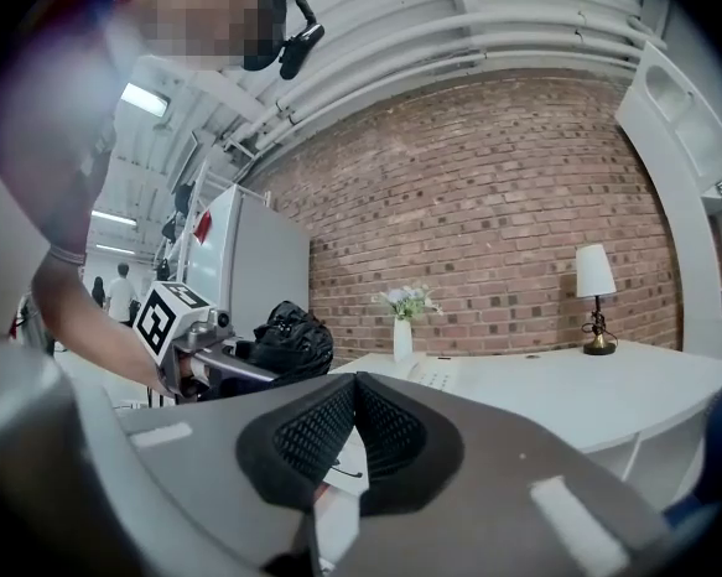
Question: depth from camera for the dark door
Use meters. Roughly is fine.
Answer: Dark door not visible.

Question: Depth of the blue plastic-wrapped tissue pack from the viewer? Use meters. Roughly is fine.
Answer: Can't see any blue plastic-wrapped tissue pack.

